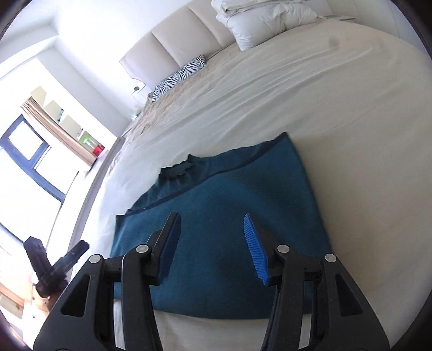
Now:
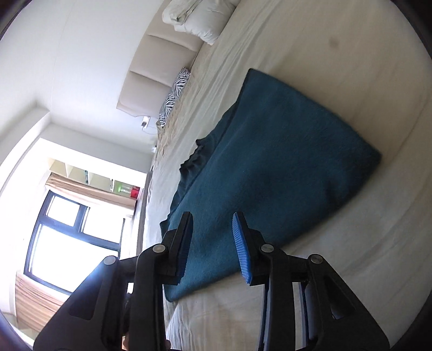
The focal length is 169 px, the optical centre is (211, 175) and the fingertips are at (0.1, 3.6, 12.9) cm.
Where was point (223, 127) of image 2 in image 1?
[225, 165]
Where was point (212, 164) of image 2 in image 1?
[197, 196]
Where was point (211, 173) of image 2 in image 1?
[193, 205]
